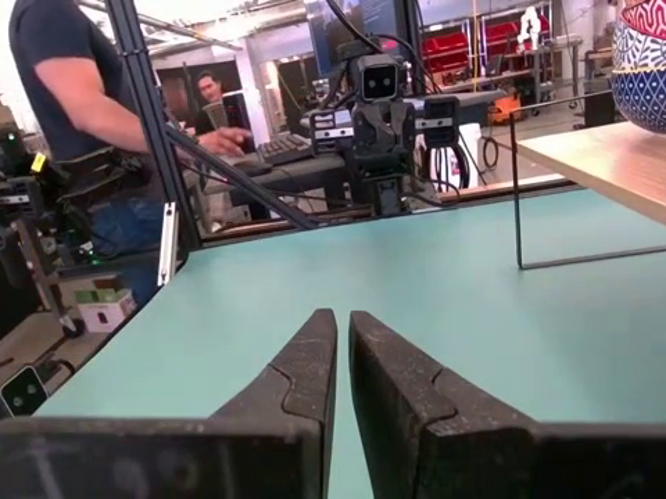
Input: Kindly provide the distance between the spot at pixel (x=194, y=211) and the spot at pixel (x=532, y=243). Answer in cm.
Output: approx. 59.0 cm
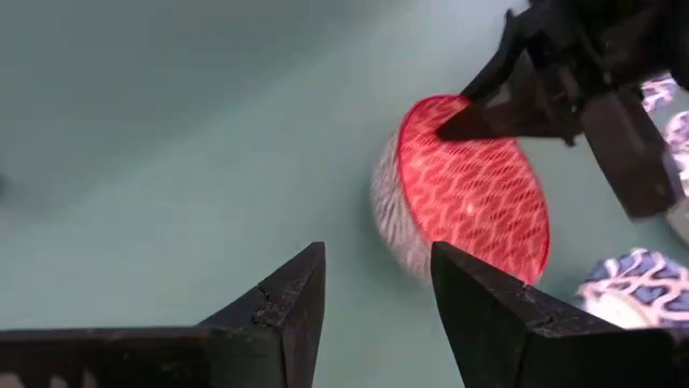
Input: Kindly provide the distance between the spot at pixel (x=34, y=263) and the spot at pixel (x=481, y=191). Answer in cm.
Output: approx. 27.1 cm
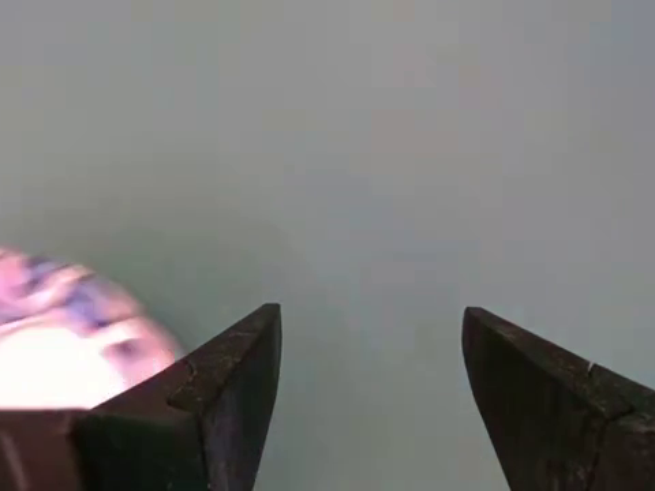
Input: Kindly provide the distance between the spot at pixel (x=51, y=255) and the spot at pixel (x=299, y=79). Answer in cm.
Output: approx. 13.2 cm
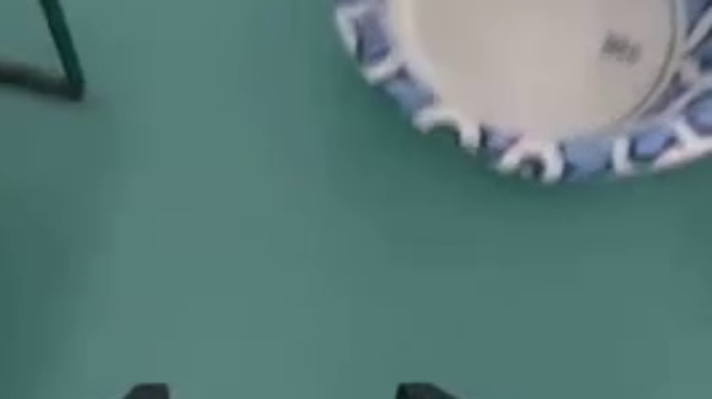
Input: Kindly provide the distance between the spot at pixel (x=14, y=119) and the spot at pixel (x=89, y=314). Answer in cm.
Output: approx. 9.9 cm
